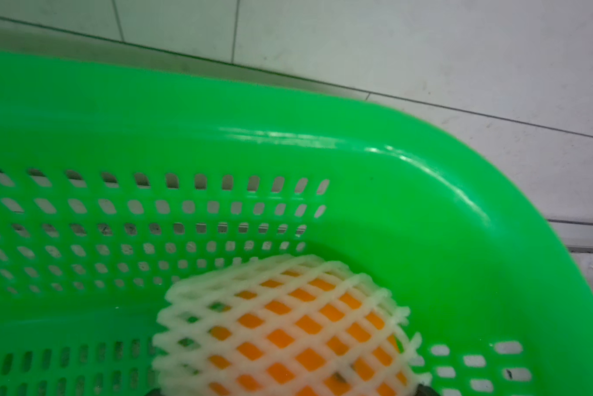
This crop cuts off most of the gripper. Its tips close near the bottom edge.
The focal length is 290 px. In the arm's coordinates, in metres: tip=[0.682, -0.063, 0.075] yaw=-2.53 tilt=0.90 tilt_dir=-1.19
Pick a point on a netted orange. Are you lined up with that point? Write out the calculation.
Netted orange: pixel (280, 338)
Where the gripper would land, going straight down: (293, 395)
Offset right in the picture ≈ -0.009 m
Offset up in the picture ≈ 0.016 m
Picture right, in the arm's axes = (cos(yaw), sin(yaw)) = (cos(-2.53), sin(-2.53)) = (-0.819, -0.574)
Picture up, in the arm's axes = (-sin(yaw), cos(yaw)) = (0.574, -0.819)
Move = offset right × picture right + offset up × picture up = -0.009 × (-0.819, -0.574) + 0.016 × (0.574, -0.819) = (0.017, -0.008) m
New position = tip + move = (0.682, -0.063) + (0.017, -0.008) = (0.699, -0.071) m
Length of the move = √(0.017² + (-0.008)²) = 0.019 m
Lined up (within 0.02 m)? 0.019 < 0.02, so yes
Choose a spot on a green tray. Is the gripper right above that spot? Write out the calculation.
Green tray: pixel (450, 210)
Where the gripper would land, going straight down: (293, 395)
Offset right in the picture ≈ 0.039 m
Offset up in the picture ≈ 0.048 m
Picture right, in the arm's axes = (cos(yaw), sin(yaw)) = (cos(-2.53), sin(-2.53)) = (-0.819, -0.574)
Picture up, in the arm's axes = (-sin(yaw), cos(yaw)) = (0.574, -0.819)
Move = offset right × picture right + offset up × picture up = 0.039 × (-0.819, -0.574) + 0.048 × (0.574, -0.819) = (-0.004, -0.062) m
New position = tip + move = (0.682, -0.063) + (-0.004, -0.062) = (0.678, -0.125) m
Length of the move = √((-0.004)² + (-0.062)²) = 0.062 m
Lined up (within 0.02 m)? 0.062 ≥ 0.02, so no
